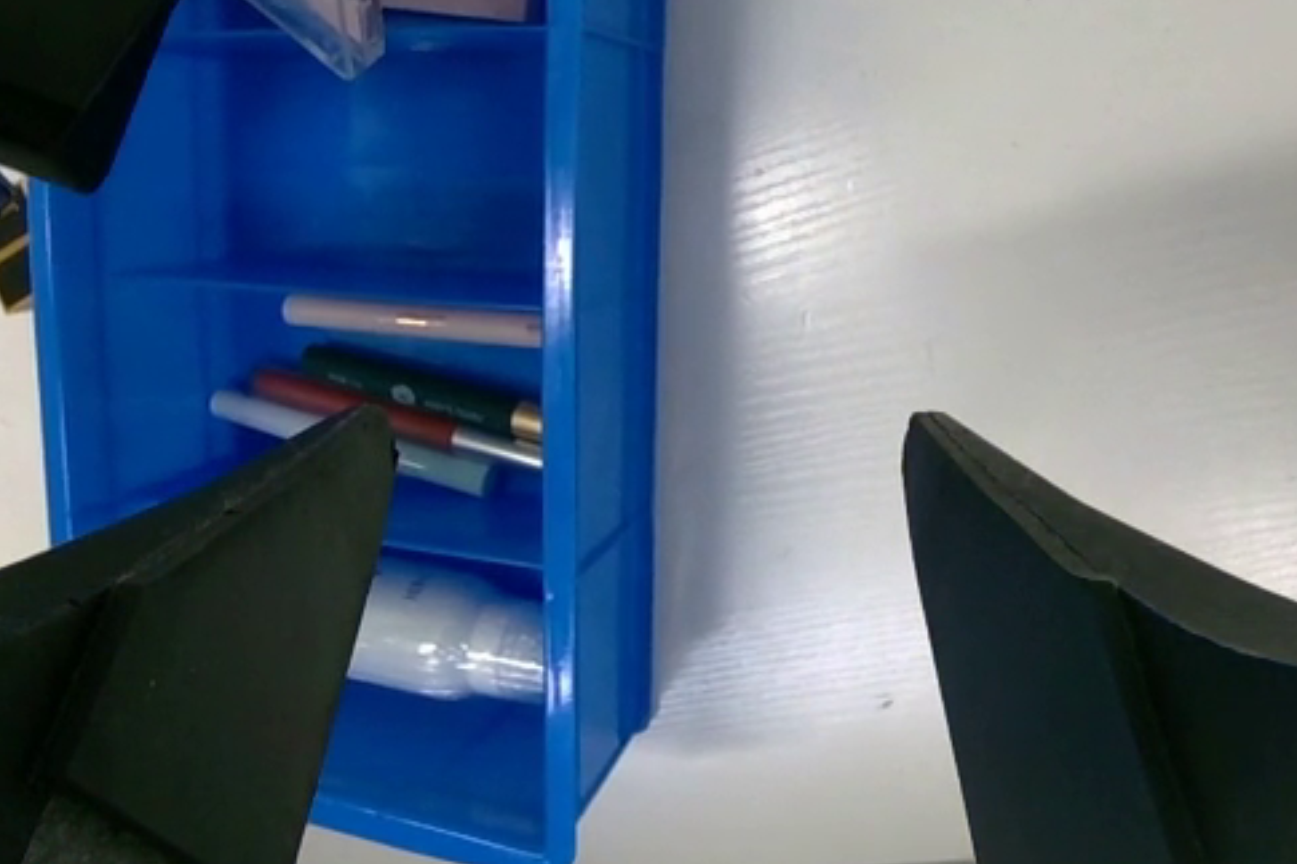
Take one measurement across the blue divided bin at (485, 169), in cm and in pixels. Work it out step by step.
Physical span ≈ 20.8 cm
Edge pixels: (35, 260), (655, 272)
Span in the image = √((655 − 35)² + (272 − 260)²) = 620 px
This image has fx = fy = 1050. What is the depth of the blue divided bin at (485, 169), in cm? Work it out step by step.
Depth = focal length × physical span / span in the image = 1050 × 20.8 / 620 = 35.2 cm
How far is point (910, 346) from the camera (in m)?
0.343
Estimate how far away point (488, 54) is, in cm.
37.1
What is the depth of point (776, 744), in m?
0.375
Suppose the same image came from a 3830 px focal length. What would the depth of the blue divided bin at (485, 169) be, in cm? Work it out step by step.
Depth = focal length × physical span / span in the image = 3830 × 20.8 / 620 = 128.5 cm
